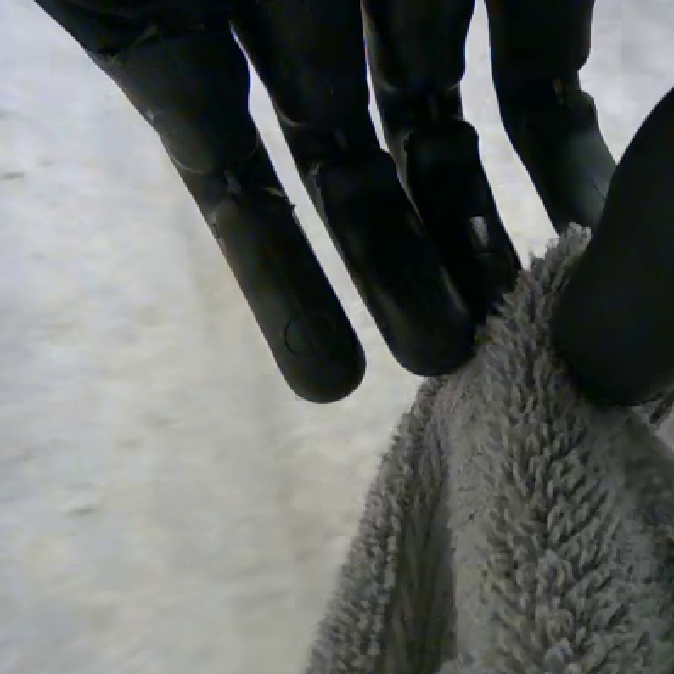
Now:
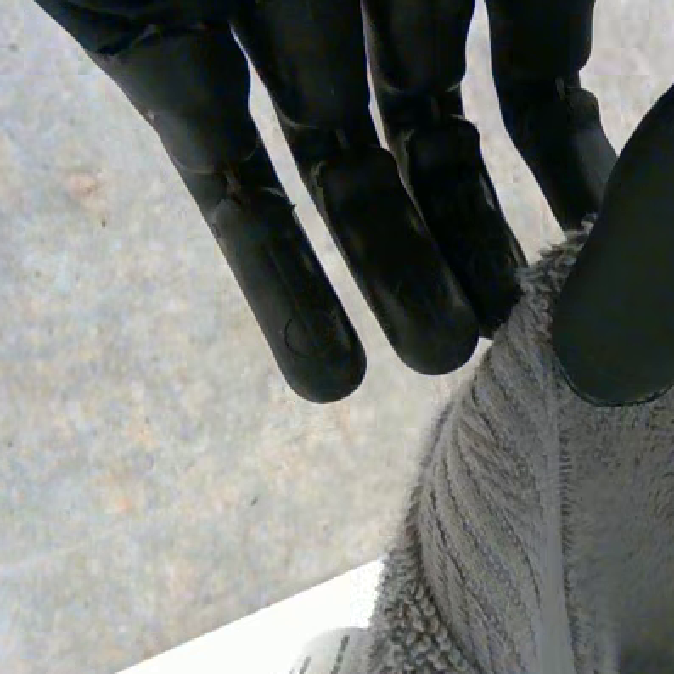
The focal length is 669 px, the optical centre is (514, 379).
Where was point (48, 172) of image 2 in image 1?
out of view
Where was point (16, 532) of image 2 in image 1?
out of view
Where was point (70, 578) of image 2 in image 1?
out of view
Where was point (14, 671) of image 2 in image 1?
out of view
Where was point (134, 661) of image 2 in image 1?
out of view
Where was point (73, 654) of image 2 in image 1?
out of view
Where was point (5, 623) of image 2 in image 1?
out of view
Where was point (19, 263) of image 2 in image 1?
out of view
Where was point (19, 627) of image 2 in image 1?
out of view
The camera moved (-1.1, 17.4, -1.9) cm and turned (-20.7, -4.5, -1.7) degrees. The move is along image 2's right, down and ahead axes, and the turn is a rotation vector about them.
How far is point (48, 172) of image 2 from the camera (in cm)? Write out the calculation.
Same point in image 1: out of view, so can't triangulate
Estimated depth ~ 53.9 cm
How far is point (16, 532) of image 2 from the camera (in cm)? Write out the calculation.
Same point in image 1: out of view, so can't triangulate
Estimated depth ~ 54.7 cm
